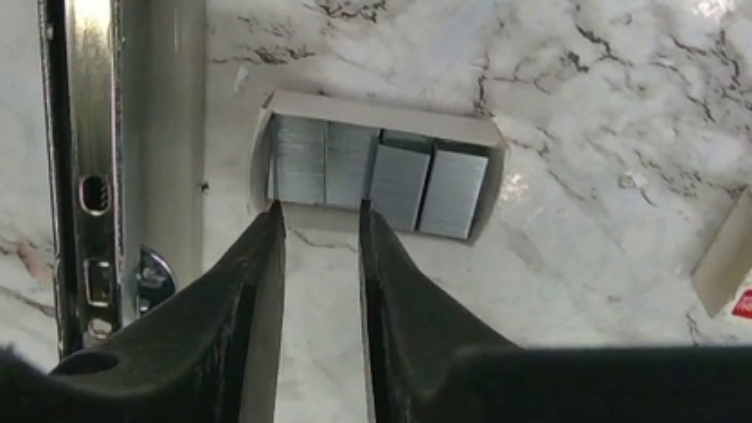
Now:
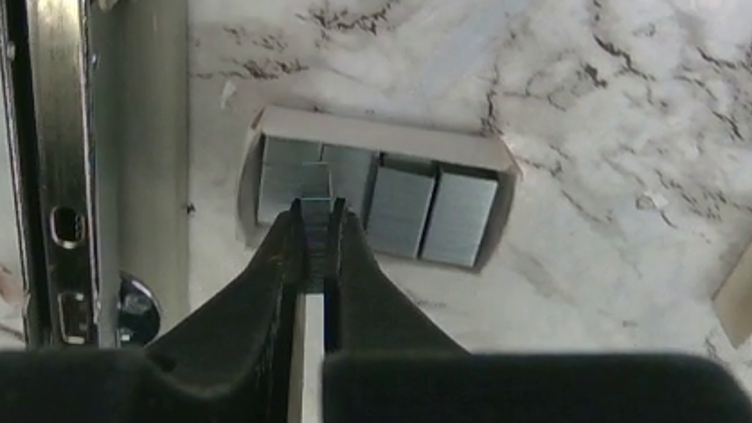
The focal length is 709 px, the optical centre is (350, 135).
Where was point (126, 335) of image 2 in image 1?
[144, 306]
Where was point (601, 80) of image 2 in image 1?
[583, 65]
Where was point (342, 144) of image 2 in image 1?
[346, 123]
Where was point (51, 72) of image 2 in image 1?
[84, 53]
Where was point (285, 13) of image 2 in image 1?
[293, 3]
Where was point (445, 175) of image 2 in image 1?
[439, 152]
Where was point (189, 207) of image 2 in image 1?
[204, 185]
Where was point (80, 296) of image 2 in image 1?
[104, 263]
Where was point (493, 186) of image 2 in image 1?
[484, 162]
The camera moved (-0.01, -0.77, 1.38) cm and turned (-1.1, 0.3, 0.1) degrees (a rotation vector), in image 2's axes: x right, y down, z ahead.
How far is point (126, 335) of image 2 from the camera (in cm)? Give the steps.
Match in image 1: (144, 306)
Lens distortion: small
Without the rotation = (144, 306) rotated by (1.1, -0.3, -0.1) degrees = (141, 292)
Shift in y = 292 - 335 = -43 px
Pixels from centre = 292 - 135 = 157 px
Depth = (focal length * move down - pixels from centre * move ahead) / shift = (709 * (-0.77) - 157 * 1.38) / (-43) = (-545.93 - 216.66) / (-43) = -762.59 / (-43) = 17.7 cm
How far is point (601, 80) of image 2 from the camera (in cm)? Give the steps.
Match in image 1: (583, 65)
Lens distortion: small
Without the rotation = (583, 65) rotated by (1.1, -0.3, -0.1) degrees = (579, 51)
Shift in y = 51 - 80 = -29 px
Pixels from centre = 51 - 135 = -84 px
Depth = (focal length * move down - pixels from centre * move ahead) / shift = (709 * (-0.77) - (-84) * 1.38) / (-29) = (-545.93 - (-115.92)) / (-29) = -430.01 / (-29) = 14.8 cm
